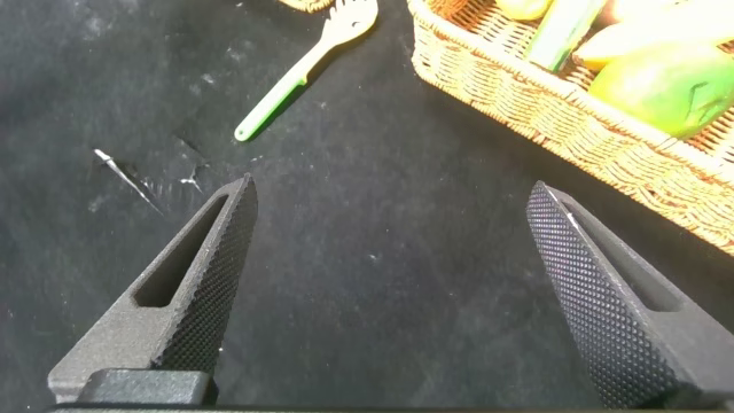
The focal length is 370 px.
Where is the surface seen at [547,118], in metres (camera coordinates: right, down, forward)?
(0.124, -0.062, 0.251)

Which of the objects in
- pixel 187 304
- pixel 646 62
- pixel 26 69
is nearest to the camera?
pixel 187 304

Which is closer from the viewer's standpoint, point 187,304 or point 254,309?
point 187,304

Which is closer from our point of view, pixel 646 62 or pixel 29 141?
pixel 646 62

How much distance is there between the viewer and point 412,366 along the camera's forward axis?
248mm

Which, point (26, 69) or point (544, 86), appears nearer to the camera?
point (544, 86)

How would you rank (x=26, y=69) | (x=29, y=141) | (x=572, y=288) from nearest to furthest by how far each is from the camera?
1. (x=572, y=288)
2. (x=29, y=141)
3. (x=26, y=69)

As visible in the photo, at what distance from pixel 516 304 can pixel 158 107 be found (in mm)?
357

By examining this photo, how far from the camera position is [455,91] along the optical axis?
0.296m

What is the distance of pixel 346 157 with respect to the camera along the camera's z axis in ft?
0.996

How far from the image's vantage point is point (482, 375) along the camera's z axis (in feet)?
0.782

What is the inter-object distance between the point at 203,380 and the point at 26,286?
14.53 inches

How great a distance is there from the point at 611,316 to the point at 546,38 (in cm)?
24.8

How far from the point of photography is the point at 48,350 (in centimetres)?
29.7

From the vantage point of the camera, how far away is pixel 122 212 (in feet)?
1.065

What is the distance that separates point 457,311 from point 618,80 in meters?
0.177

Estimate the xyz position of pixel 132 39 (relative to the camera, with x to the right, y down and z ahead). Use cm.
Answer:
(-24.7, -18.1, 39.1)

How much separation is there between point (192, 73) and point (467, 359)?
35.1cm

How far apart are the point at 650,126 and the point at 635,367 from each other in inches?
7.18

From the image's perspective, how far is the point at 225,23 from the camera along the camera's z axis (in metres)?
0.375

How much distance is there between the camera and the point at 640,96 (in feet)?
0.713

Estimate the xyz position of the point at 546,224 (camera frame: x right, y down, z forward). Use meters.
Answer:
(0.058, 0.004, 0.119)

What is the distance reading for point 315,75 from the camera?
0.335 metres
